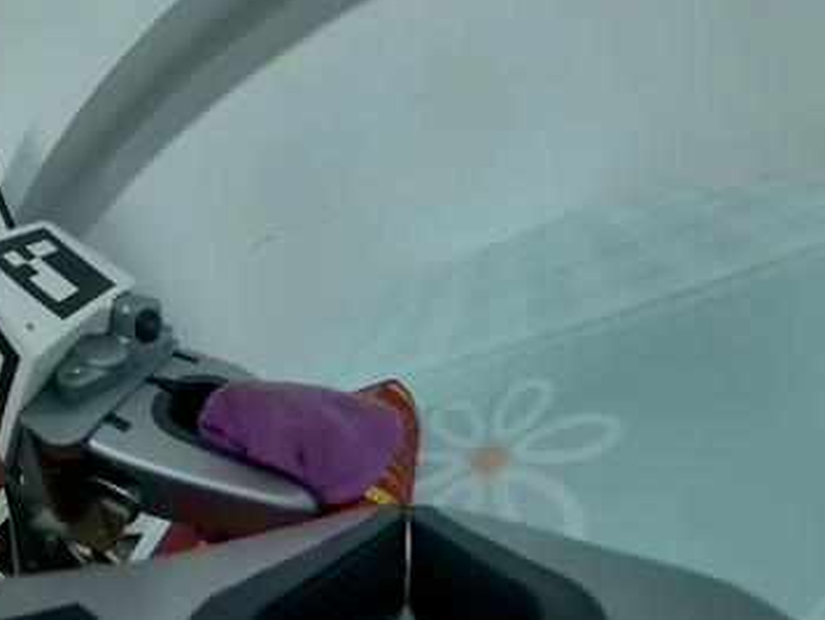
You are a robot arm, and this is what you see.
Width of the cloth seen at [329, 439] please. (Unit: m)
around 0.041 metres
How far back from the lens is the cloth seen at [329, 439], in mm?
around 146 millimetres
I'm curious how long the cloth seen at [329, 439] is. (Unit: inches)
around 3.2 inches
